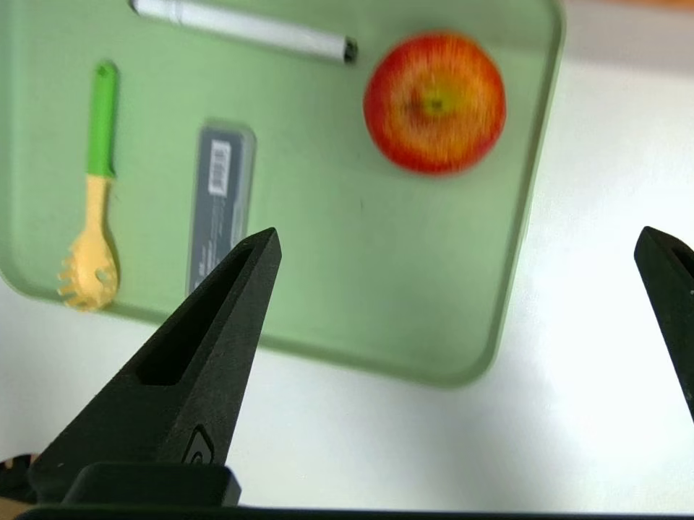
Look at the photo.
Which side of the frame, left or right, would you cut away to lose the apple located at <436, 91> while keeping the white marker located at <253, 27>? -> right
Using only one horizontal arrow key, which one, left or right, walks a crosshair from the white marker located at <253, 27> onto the apple located at <436, 91>? -> right
